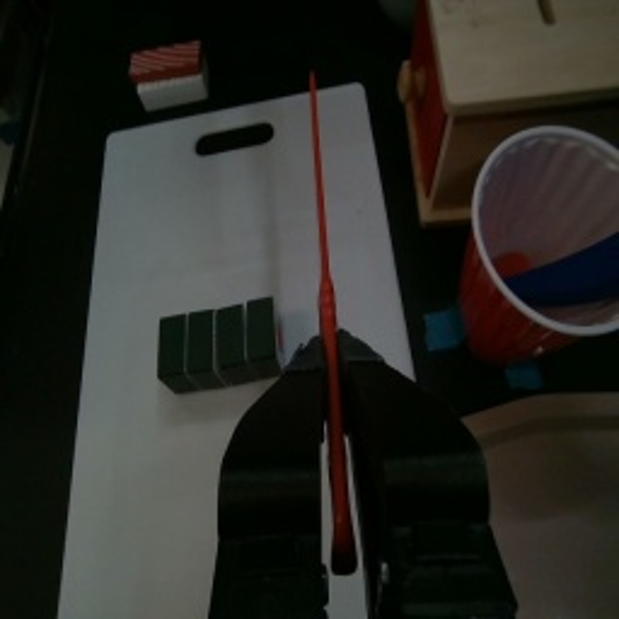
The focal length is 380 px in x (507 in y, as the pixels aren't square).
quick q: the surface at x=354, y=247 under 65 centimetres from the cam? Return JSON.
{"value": true}
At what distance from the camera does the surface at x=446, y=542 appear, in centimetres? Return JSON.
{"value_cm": 7.0}
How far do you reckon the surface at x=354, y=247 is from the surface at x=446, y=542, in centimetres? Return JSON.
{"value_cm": 27.2}
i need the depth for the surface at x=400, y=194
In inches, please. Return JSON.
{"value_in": 13.6}
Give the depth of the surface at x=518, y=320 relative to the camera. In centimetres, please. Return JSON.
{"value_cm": 20.6}
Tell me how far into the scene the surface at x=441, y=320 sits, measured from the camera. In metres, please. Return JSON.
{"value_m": 0.305}
